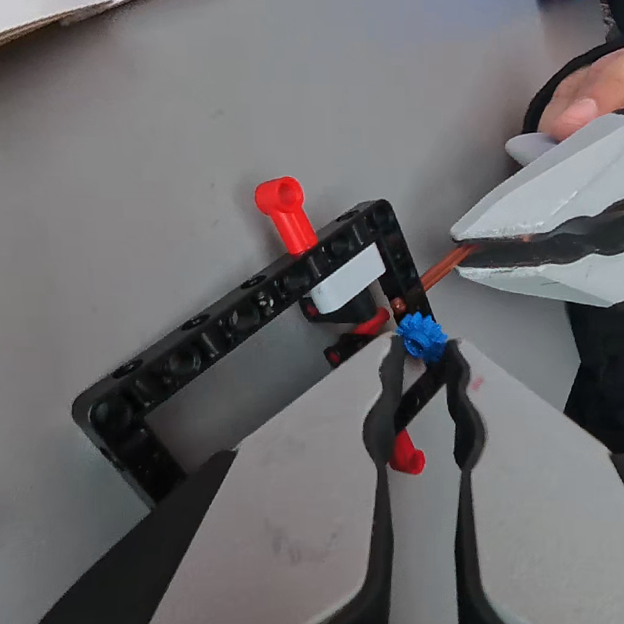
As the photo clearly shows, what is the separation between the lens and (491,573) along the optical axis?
0.220ft

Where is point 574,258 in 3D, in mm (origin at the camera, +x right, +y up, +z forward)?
(85, 16, 176)

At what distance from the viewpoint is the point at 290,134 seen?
0.171 metres

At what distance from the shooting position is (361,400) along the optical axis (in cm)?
10.6

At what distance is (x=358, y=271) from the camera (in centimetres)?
14.7

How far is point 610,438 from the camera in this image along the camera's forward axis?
0.386 metres

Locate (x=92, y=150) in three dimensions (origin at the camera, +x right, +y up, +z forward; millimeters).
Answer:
(-38, 28, 127)

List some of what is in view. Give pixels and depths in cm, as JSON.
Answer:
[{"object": "small blue gear", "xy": [421, 333], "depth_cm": 14.4}]

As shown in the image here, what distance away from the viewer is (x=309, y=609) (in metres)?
0.067

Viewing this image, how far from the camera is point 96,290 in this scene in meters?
0.122

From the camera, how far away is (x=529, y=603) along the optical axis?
0.205 ft
